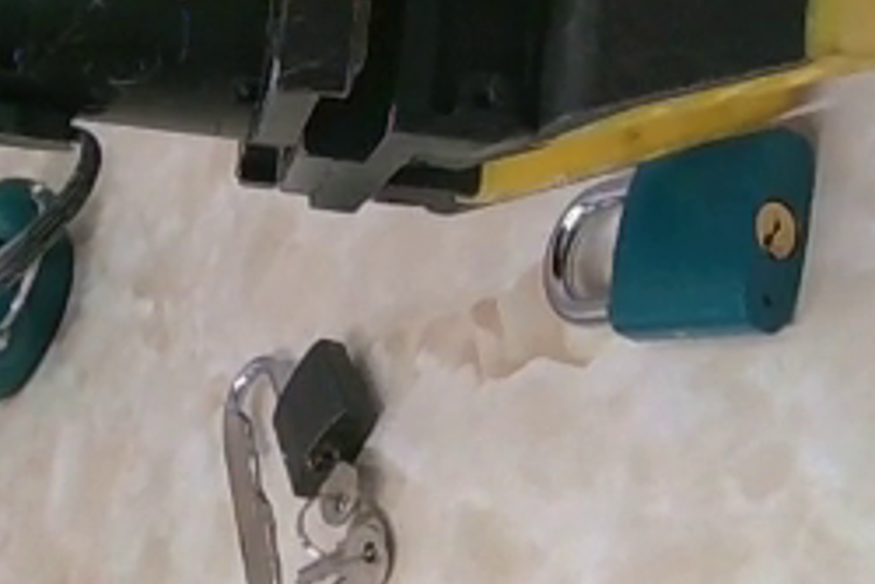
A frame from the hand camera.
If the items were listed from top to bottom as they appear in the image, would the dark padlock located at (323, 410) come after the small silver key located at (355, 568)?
no
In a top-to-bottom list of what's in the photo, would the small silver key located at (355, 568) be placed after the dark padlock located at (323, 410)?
yes
